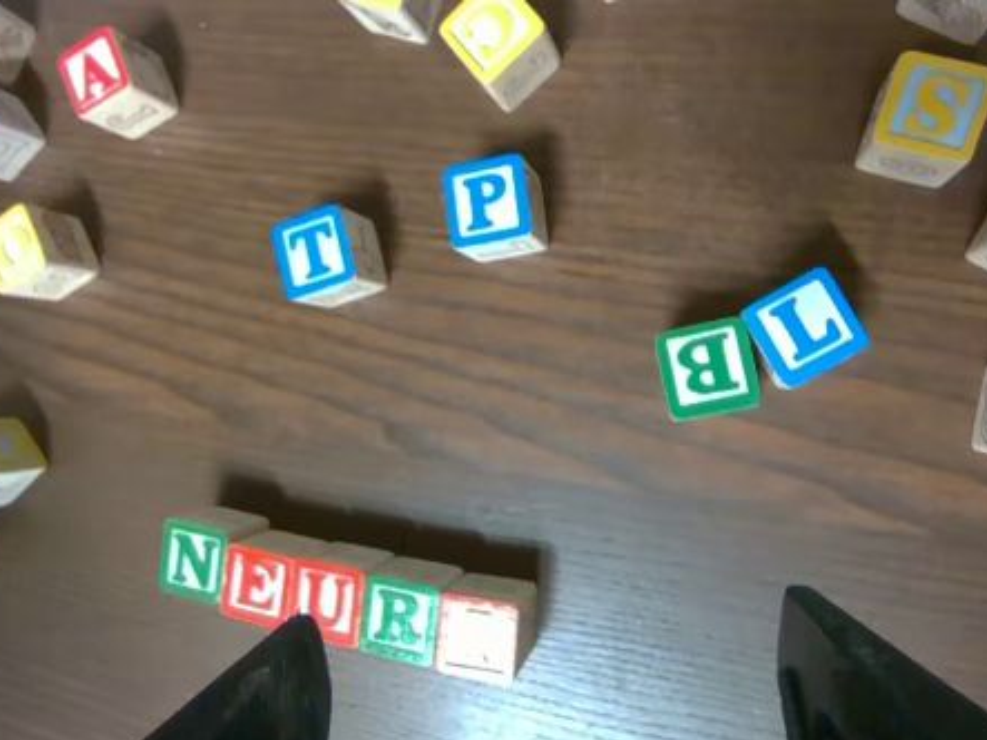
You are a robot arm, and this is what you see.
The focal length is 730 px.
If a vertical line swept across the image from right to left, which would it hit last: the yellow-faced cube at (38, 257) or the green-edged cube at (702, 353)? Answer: the yellow-faced cube
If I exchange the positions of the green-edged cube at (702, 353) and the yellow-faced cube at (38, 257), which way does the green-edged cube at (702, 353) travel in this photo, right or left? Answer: left
